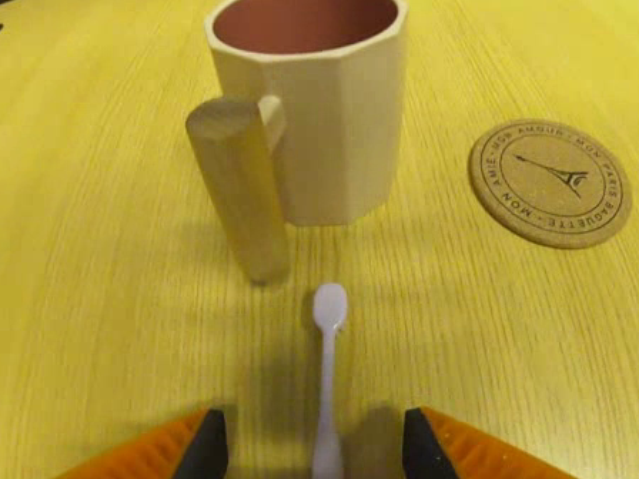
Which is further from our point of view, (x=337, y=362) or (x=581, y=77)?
(x=581, y=77)

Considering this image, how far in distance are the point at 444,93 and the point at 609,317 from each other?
0.588 feet

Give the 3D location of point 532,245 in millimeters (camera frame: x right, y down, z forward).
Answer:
(101, 4, 200)

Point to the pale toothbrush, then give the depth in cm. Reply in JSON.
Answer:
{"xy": [328, 462], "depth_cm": 15.2}

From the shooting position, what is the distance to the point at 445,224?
0.211 metres

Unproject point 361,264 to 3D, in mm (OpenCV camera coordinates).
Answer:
(19, 13, 203)

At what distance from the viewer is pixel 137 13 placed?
0.373m

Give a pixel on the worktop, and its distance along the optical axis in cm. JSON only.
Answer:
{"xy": [4, 263], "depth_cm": 21.9}

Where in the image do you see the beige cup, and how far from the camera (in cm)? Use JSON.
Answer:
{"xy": [314, 97], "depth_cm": 14.5}

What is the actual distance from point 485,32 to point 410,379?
11.63 inches

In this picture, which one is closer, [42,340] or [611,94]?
[42,340]

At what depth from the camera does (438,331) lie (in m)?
0.182

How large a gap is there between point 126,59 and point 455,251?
30.5cm

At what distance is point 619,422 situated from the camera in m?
0.148

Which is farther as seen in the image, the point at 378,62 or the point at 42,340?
the point at 42,340

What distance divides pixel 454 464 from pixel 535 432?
0.068m

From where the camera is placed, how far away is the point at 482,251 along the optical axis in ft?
0.662

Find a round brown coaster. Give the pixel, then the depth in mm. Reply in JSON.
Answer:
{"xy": [549, 183], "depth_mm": 219}

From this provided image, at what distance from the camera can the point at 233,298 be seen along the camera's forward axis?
19.9 cm

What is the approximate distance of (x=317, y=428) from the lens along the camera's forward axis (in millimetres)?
163

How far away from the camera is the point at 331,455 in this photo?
15.3cm
